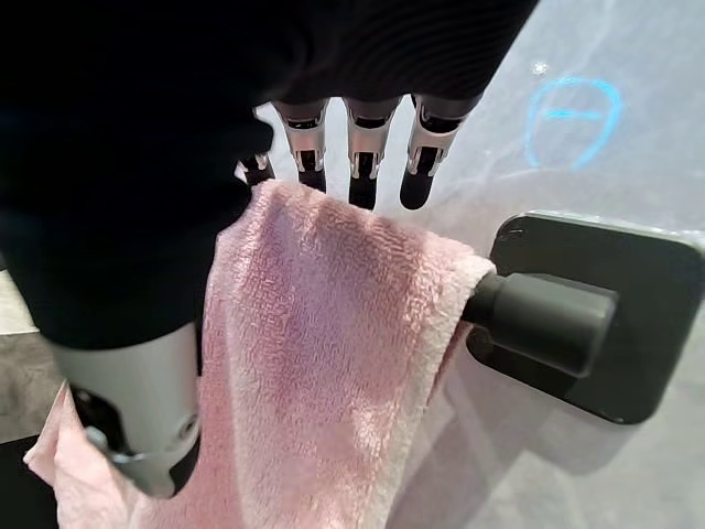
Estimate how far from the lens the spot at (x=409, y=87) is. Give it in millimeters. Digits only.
85
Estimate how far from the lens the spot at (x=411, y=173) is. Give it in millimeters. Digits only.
141
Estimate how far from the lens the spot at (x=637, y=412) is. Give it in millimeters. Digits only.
136
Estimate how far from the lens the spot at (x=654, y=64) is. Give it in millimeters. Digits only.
149
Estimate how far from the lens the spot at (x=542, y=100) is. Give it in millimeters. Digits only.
178
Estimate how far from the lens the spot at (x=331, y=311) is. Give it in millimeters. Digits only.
138
